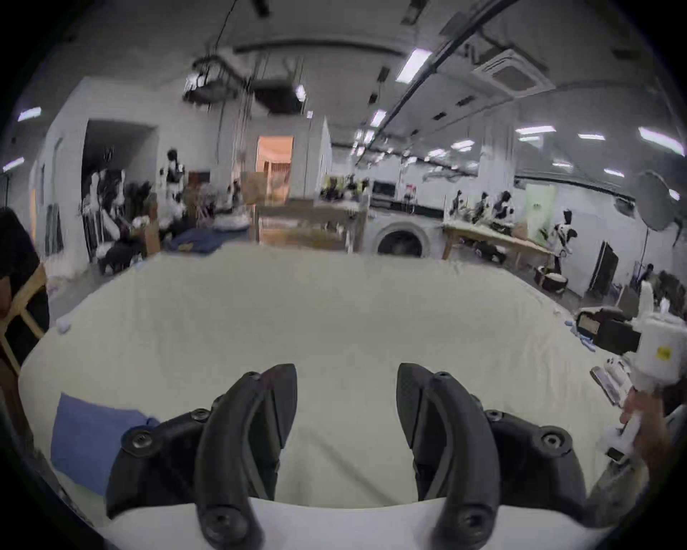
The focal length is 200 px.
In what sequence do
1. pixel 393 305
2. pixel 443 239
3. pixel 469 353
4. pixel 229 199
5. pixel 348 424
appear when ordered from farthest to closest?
pixel 229 199, pixel 443 239, pixel 393 305, pixel 469 353, pixel 348 424

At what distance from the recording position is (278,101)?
12.465 feet

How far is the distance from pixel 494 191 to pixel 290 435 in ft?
24.220

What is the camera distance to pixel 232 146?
4388 mm

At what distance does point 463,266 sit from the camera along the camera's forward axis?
120.3 centimetres

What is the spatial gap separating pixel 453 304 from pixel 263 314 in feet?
1.928

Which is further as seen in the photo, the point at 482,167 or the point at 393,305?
the point at 482,167

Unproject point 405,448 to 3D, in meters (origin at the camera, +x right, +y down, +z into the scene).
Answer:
(0.082, 0.231, 0.200)

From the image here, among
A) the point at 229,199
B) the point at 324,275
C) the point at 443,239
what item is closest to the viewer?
the point at 324,275

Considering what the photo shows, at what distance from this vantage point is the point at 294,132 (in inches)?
197.11

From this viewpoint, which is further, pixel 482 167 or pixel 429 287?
pixel 482 167

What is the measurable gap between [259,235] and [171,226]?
7.271ft

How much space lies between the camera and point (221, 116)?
3.914 metres

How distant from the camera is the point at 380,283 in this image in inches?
27.84

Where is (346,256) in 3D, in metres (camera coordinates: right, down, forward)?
(0.013, -0.092, 0.977)

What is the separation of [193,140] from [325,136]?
4.029 m

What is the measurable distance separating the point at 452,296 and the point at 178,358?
0.811 meters

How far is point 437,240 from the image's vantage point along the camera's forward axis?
4.695 ft

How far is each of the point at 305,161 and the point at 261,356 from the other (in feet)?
20.652

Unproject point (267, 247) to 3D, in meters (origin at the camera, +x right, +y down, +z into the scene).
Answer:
(-0.365, -0.133, 0.923)

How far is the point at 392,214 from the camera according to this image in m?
1.331

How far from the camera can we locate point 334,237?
1.822 m

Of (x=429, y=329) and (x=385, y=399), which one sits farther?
(x=429, y=329)
